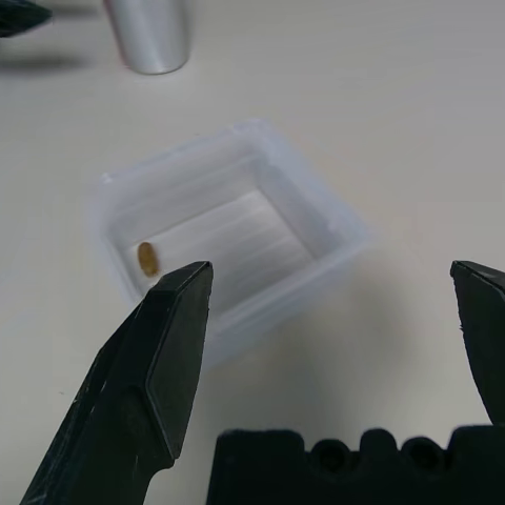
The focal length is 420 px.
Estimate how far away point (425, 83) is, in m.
0.374
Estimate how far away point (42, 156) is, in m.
0.310
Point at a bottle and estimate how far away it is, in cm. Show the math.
Position in the image: (149, 26)
Edge pixels: (116, 37), (188, 37)
Span in the image = 188 - 116 = 72 px
True span ~ 6.1 cm
Depth = focal length * true span / span in the image = 420 * 6.1 / 72 = 35.6 cm
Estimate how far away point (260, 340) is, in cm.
22.2
